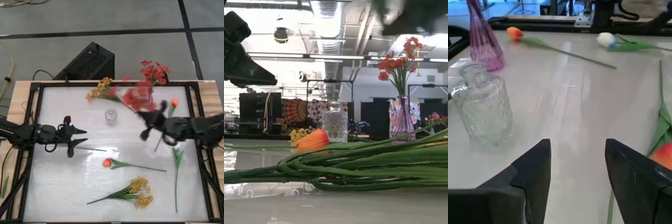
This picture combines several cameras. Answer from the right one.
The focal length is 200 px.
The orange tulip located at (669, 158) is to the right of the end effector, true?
Yes

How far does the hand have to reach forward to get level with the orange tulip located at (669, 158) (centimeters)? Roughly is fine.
9

